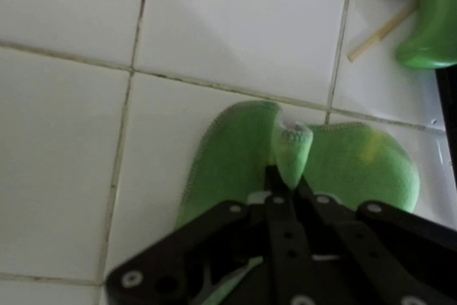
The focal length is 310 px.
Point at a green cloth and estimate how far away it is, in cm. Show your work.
Position in the image: (357, 165)
Edge pixels: (192, 166), (404, 151)
Size in the image = √((404 - 192)² + (166 - 151)²) = 213 px
Actual size ≈ 12.5 cm
Distance = focal length · actual size / size in the image = 310 · 12.5 / 213 = 18.2 cm
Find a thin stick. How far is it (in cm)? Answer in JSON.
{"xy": [361, 49], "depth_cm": 18.3}
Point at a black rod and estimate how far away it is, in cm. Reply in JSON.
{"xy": [449, 81], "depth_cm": 17.9}
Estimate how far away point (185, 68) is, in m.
0.16
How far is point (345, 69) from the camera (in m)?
0.18
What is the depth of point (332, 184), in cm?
17.4
